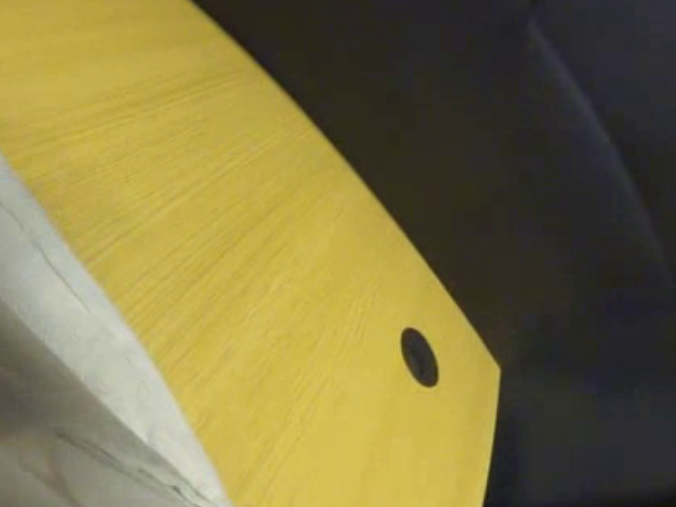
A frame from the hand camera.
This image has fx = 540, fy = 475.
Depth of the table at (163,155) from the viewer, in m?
0.316 metres

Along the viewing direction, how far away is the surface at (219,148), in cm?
36.7 centimetres

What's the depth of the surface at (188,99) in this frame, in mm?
374 millimetres

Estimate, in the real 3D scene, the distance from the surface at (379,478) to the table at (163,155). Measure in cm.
26.9 centimetres

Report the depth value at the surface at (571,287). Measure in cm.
48.4 centimetres

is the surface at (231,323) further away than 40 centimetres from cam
No

